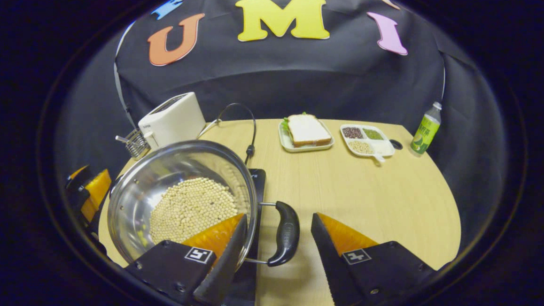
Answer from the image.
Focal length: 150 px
Prompt: The wooden table at 376,197 further away than the sandwich plate at 306,131? Yes or no?
Response: No

Prompt: Which is farther out, the pot at 166,173 or the spot at pixel 371,133?
Response: spot at pixel 371,133

Prompt: How far does the camera sit from the spot at pixel 274,272? (Unit: m)
Response: 0.172

Prompt: Relative to the camera, is the spot at pixel 381,245 farther off than the spot at pixel 336,129? Yes or no?
Response: No

Prompt: So how far away from us is the spot at pixel 330,67 in this picture? (Unit: m)
Response: 0.479

